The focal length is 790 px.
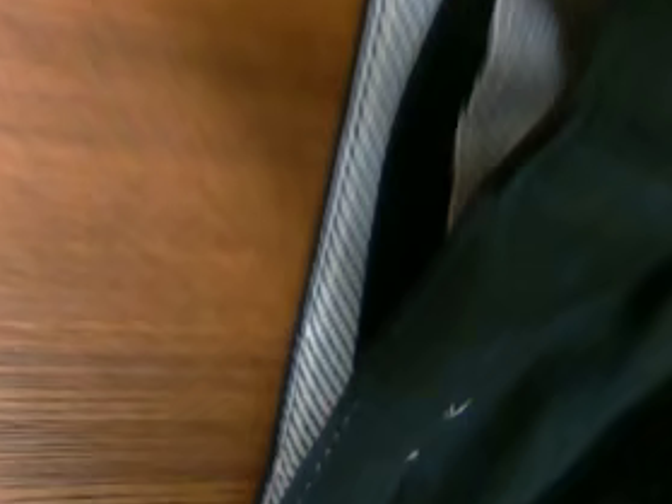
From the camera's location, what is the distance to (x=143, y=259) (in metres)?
0.133

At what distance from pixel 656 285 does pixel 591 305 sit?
1.6 cm

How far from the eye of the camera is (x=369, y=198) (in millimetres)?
145

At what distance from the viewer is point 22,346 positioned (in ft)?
0.429

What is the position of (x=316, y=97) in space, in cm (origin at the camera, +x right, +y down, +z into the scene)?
(-0.4, -2.6, 13.5)

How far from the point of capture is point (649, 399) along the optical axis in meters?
0.187

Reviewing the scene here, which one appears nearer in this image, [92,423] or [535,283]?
[92,423]

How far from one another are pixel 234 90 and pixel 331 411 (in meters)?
0.067

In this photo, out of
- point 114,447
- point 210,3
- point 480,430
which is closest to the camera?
point 210,3

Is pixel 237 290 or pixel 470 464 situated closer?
pixel 237 290

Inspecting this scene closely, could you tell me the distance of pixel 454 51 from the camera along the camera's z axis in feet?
0.462

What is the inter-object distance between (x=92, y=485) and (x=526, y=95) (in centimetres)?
11.0

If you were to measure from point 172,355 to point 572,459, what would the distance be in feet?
0.319

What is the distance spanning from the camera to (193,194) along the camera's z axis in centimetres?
13.3

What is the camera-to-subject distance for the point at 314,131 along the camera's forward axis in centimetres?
13.7

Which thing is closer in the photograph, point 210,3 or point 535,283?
point 210,3

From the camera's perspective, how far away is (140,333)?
0.138 m

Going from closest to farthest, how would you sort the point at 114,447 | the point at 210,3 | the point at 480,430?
the point at 210,3
the point at 114,447
the point at 480,430

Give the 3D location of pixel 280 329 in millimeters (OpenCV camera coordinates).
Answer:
(-11, 15, 149)

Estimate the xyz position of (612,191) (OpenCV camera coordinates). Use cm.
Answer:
(5.4, -1.2, 16.2)

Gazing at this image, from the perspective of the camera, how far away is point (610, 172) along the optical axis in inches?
6.31

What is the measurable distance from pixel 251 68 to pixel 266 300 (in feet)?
0.138
